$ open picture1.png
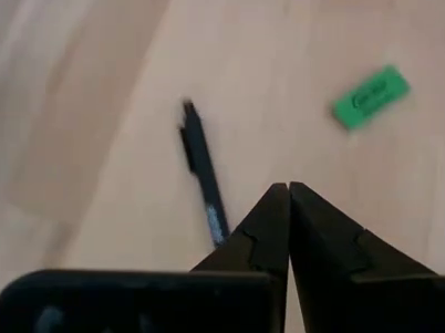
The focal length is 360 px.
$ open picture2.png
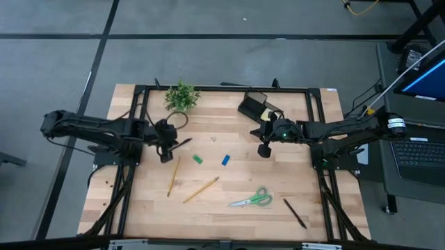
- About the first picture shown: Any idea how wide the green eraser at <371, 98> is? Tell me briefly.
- Probably around 21 mm.
